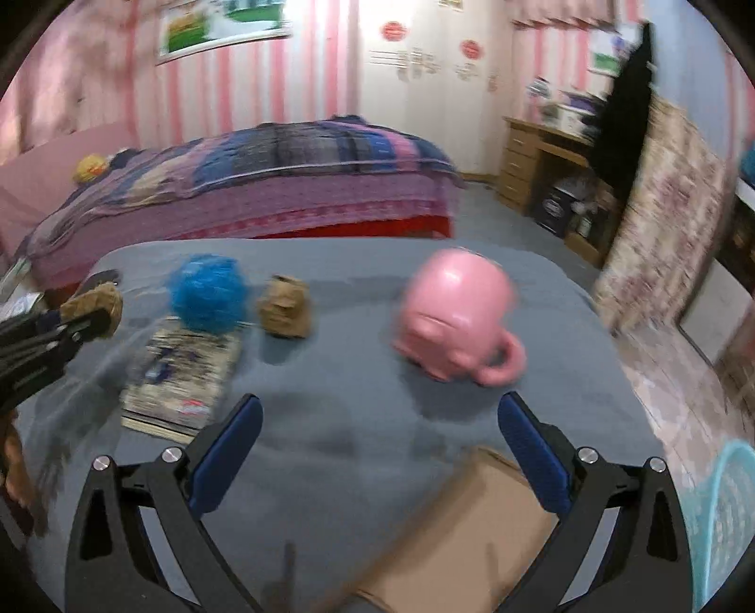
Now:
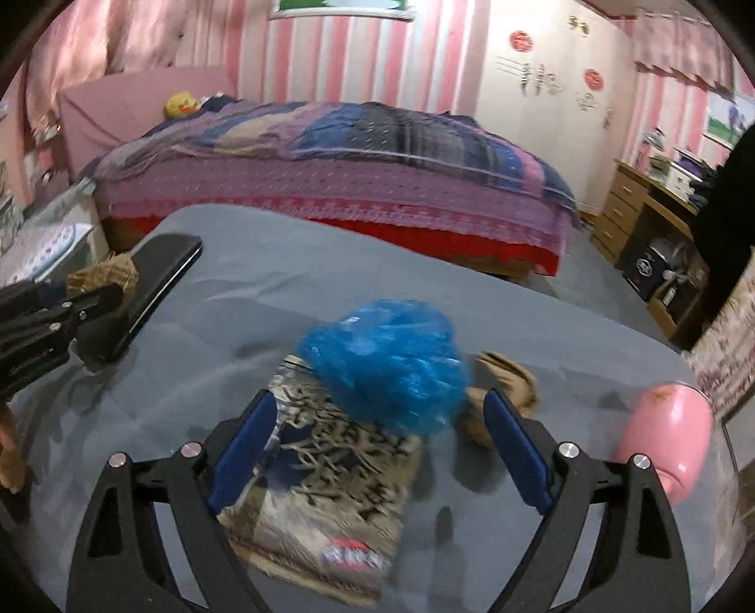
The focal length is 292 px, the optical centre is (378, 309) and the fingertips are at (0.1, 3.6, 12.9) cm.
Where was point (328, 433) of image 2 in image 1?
[184, 345]
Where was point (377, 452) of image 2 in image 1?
[208, 347]
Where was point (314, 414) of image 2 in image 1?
[180, 338]
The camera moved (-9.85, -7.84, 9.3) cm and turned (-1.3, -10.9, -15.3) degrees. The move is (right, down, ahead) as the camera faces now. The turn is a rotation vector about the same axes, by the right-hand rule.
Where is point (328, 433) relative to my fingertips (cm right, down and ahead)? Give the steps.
Same point in image 1: (184, 345)
Lens distortion: too large to triangulate
Estimated depth: about 14.0 cm
Right of the camera: about -2.6 cm
Down from the camera: about 6.4 cm
From the fingertips = (right, down, depth) - fingertips = (-2.6, 6.4, 14.0) - (0.1, 3.6, 12.9) = (-2.7, 2.8, 1.1) cm
Would closing now pinch that exact spot? no
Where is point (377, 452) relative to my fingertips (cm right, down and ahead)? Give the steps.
Same point in image 1: (208, 347)
Lens distortion: too large to triangulate
Estimated depth: about 13.5 cm
Right of the camera: about -0.1 cm
Down from the camera: about 7.2 cm
From the fingertips = (right, down, depth) - fingertips = (-0.1, 7.2, 13.5) - (0.1, 3.6, 12.9) = (-0.2, 3.6, 0.6) cm
Would closing now pinch that exact spot? no
